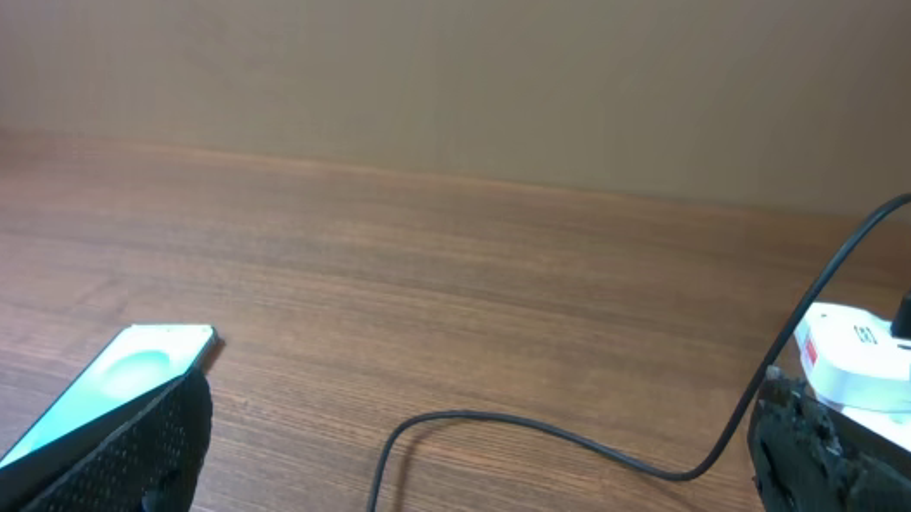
Do we move right or left to line up with the phone?
A) left B) right
-> A) left
In this picture, the white adapter seen at 873,372 is left of the gripper or right?
A) left B) right
-> B) right
How deep is the phone relative to the fingertips, in the gripper's pointing direction?
A) 854 mm B) 428 mm C) 215 mm D) 1704 mm
-> C) 215 mm
Robot, how far forward along the tool axis is the white adapter seen at 873,372 from your fingertips?
A) 35 mm B) 75 mm C) 160 mm D) 343 mm
-> C) 160 mm
